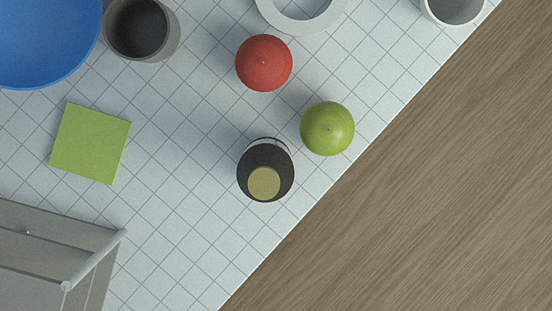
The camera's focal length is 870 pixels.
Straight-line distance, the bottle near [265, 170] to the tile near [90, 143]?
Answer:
Around 307 millimetres.
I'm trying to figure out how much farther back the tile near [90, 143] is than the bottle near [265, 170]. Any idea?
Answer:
Roughly 223 millimetres farther from the camera.
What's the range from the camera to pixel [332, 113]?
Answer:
Somewhere near 974 millimetres.
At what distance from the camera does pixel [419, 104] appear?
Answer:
Somewhere near 1962 millimetres.
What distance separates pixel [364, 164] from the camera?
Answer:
The camera is 1974 millimetres from pixel [364, 164].
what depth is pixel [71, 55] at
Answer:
1002 millimetres, roughly.
